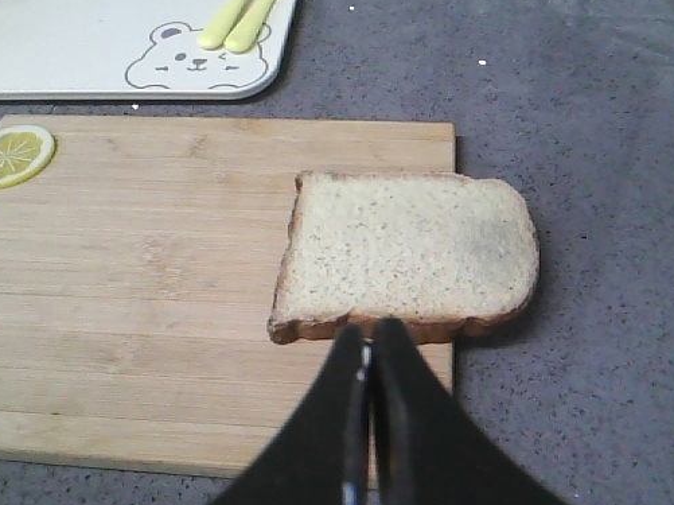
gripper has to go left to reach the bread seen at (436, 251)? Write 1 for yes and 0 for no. 0
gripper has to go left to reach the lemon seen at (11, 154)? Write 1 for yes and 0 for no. 1
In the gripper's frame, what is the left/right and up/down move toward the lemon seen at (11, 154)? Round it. 24 cm left, then 6 cm down
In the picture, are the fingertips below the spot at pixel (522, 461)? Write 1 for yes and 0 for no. 0
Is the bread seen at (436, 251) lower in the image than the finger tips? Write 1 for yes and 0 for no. 0
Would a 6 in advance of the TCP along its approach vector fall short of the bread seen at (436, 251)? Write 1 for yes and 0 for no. 1
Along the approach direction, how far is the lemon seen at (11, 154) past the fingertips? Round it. 33 cm
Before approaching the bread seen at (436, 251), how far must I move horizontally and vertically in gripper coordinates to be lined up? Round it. 3 cm right, then 8 cm down
